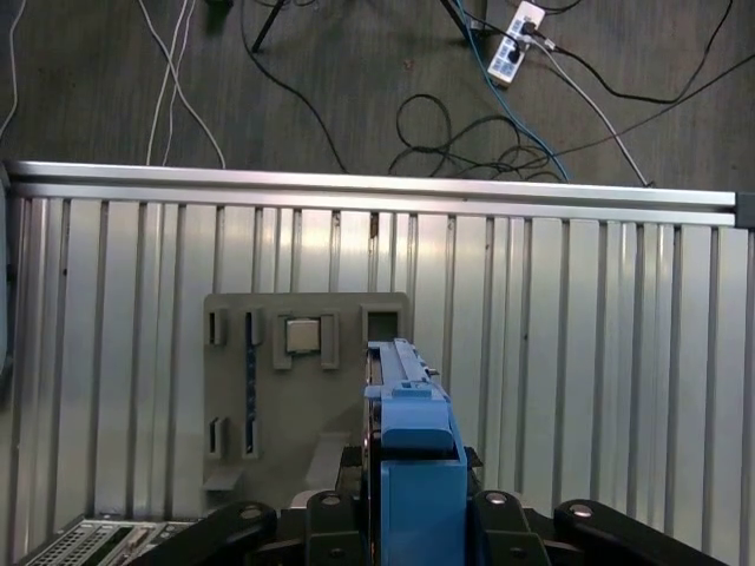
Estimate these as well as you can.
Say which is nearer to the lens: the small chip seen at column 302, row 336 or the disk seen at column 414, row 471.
The disk, I think.
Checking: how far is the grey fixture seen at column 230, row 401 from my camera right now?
Estimated at 47.0 cm.
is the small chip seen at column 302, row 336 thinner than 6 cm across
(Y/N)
Y
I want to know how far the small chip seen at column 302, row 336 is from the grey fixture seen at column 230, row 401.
They're about 9.9 cm apart.
